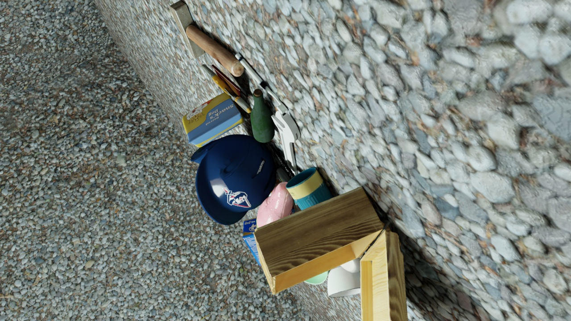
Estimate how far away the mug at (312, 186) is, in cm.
96.2
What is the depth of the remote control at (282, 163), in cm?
109.0
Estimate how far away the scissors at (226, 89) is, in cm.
104.5
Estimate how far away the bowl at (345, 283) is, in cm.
109.7
